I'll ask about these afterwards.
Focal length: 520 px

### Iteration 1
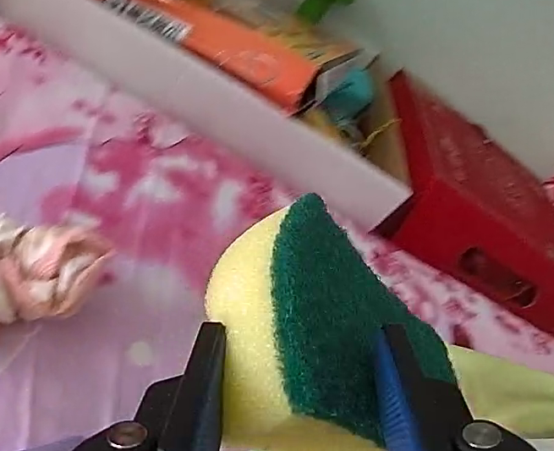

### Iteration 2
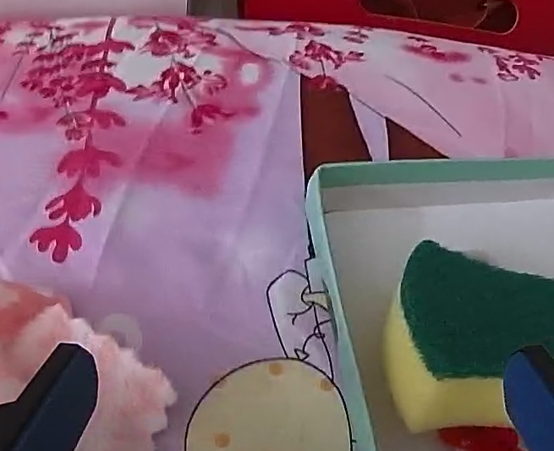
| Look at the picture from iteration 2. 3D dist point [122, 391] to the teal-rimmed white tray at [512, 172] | 199 mm |
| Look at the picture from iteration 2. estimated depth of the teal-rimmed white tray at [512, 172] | 235 mm |
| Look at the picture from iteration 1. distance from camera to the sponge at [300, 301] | 116 mm |
